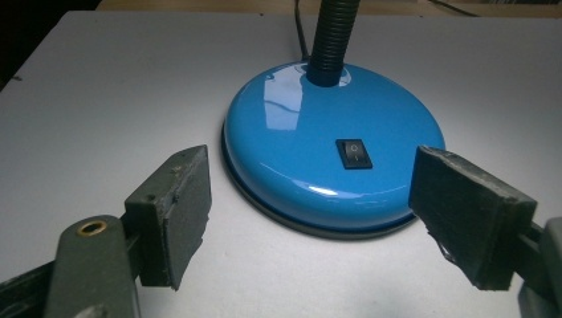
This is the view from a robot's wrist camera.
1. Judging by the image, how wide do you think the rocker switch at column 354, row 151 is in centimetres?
about 1.5 cm
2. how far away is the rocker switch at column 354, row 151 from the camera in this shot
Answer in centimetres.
about 15.6 cm
